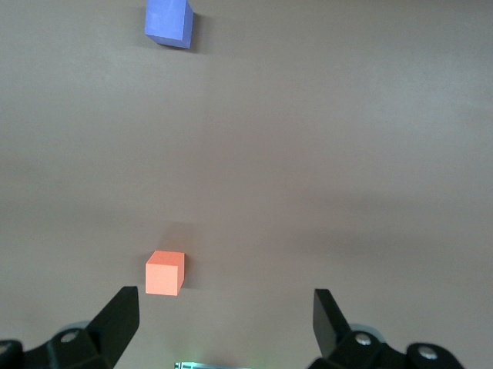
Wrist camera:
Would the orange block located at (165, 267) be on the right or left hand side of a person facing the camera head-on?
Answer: Right
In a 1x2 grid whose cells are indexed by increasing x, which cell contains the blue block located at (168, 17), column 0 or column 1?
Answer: Column 0
